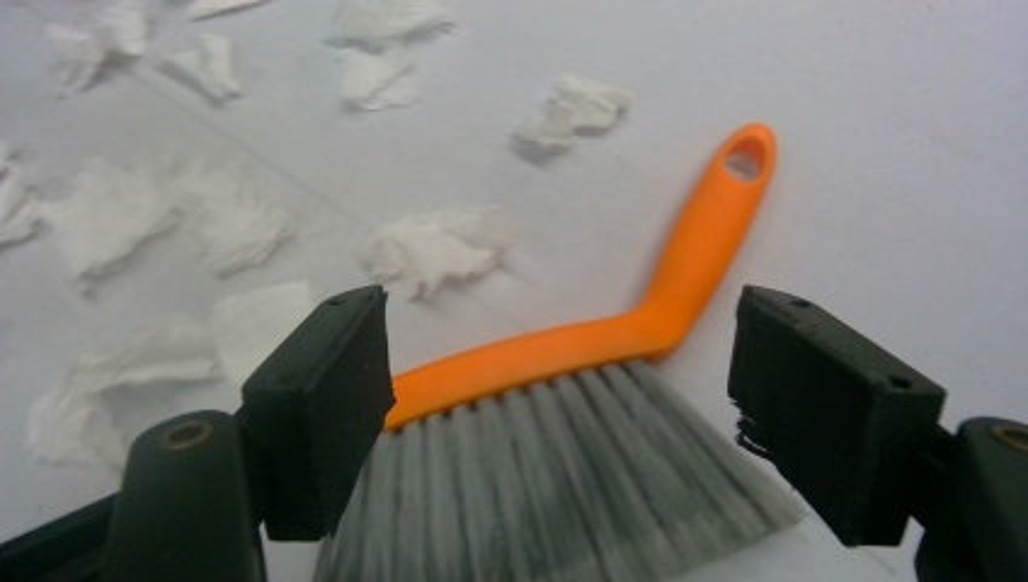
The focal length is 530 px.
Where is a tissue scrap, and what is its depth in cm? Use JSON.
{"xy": [432, 248], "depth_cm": 19.3}
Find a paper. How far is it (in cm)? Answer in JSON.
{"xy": [587, 103], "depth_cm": 23.1}
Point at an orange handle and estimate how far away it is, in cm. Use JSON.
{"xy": [500, 367], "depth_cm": 16.2}
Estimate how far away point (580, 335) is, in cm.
16.4
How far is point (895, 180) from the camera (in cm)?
21.1
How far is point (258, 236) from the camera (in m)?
0.203
